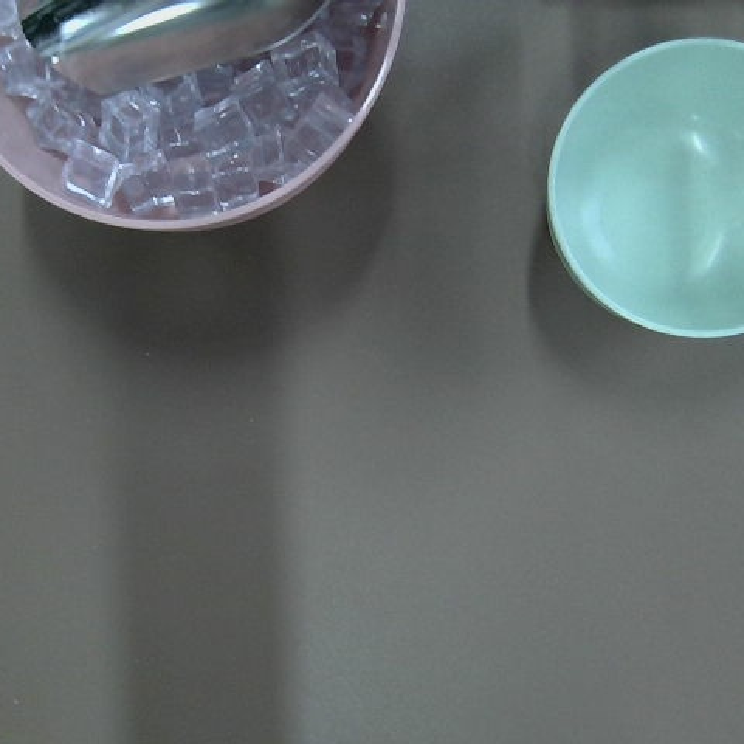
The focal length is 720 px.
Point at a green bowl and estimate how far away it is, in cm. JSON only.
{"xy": [676, 179], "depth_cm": 36.5}
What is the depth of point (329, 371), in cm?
38.1
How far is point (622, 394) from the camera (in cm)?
37.1
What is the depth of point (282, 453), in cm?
38.2
